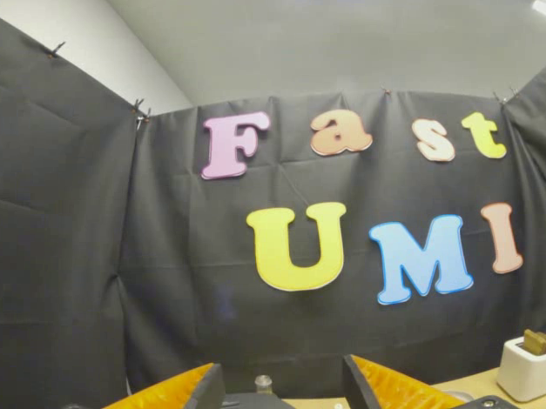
1. Given pixel (306,376) and pixel (419,70), return the one closer to the camera.
pixel (306,376)
2. How far is pixel (443,72) from pixel (467,212)? (Unit: m)
approx. 2.33 m
3. Estimate the distance between the camera and pixel (232,99). (Unit: m)
approx. 3.17 m
4. Work out how far pixel (467,212) is from the camera's viewpoint. (Unit: m)
approx. 0.88 m
5. I need to know if pixel (58,167) is closer than 0.34 m to the camera. Answer yes or no.
no
6. How far back from the lens is pixel (172,110)? (Unit: m)
approx. 2.74 m
7. What's the camera's distance to pixel (443,72)? (Unit: m)
approx. 2.20 m
